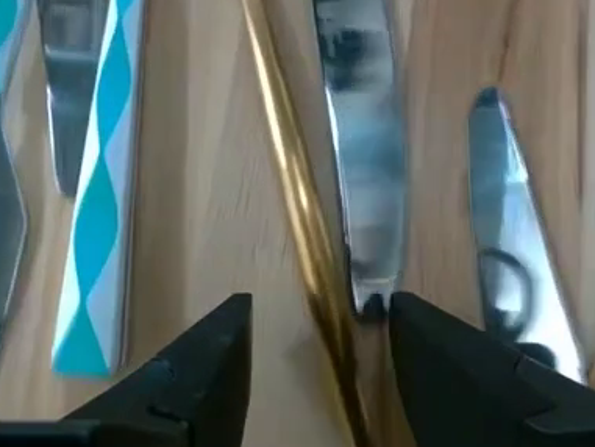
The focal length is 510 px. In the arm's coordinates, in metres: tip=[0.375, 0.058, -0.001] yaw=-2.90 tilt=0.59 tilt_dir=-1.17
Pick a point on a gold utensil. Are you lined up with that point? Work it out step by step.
Gold utensil: at (324, 271)
Where the gripper would land: (327, 319)
Error right in the picture ≈ 0.000 m
Error up in the picture ≈ 0.011 m
Picture right, in the arm's axes = (cos(yaw), sin(yaw)) = (cos(-2.90), sin(-2.90)) = (-0.971, -0.239)
Picture up, in the arm's axes = (-sin(yaw), cos(yaw)) = (0.239, -0.971)
Move = error right × picture right + error up × picture up = 0.000 × (-0.971, -0.239) + 0.011 × (0.239, -0.971) = (0.003, -0.011) m
Goal = tip + move = (0.375, 0.058) + (0.003, -0.011) = (0.378, 0.047) m
Length of the move = √(0.003² + (-0.011)²) = 0.011 m
Lined up (within 0.02 m)? 0.011 < 0.02, so yes
